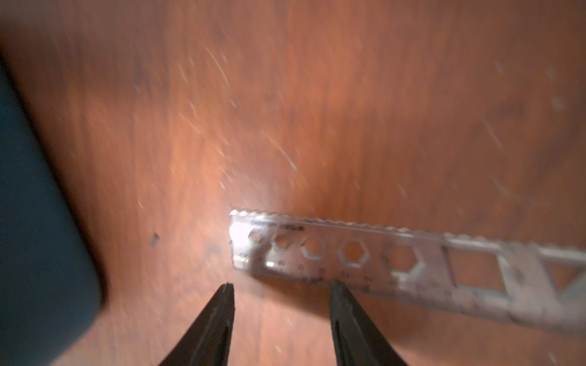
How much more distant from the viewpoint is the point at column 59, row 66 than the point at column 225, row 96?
2.1cm.
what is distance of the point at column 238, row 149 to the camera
9.5cm.
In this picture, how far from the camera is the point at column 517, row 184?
7.0cm.
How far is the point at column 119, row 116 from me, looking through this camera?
10.8cm.
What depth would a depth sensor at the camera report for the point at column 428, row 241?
8.1cm.
